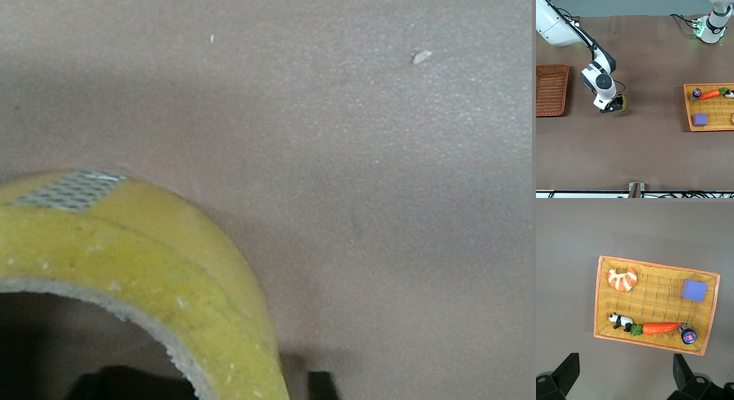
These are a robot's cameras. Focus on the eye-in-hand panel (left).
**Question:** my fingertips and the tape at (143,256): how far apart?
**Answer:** About 82 millimetres from the tape at (143,256).

